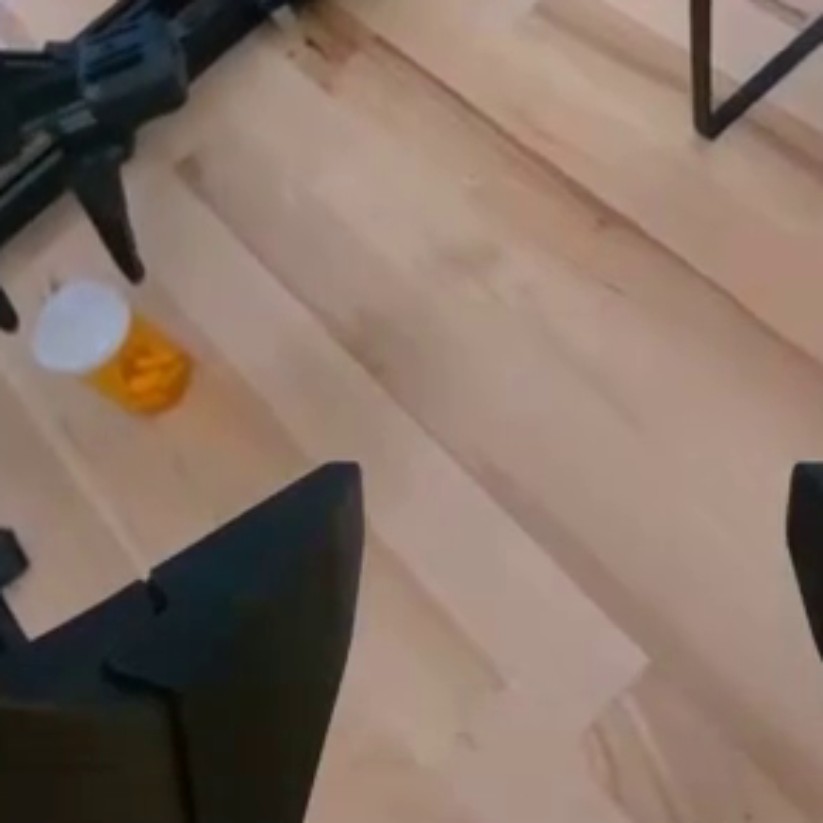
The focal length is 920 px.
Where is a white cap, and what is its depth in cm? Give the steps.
Location: (83, 329)
Opposite edges: (67, 373), (97, 284)
Apparent size = sqrt((97 - 67)^2 + (373 - 284)^2) = 94 px
Real size ≈ 4.2 cm
Depth = focal length * real size / apparent size = 920 * 4.2 / 94 = 41.1 cm
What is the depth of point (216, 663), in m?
0.064
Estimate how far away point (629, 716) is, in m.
0.349
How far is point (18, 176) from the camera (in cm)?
52.3
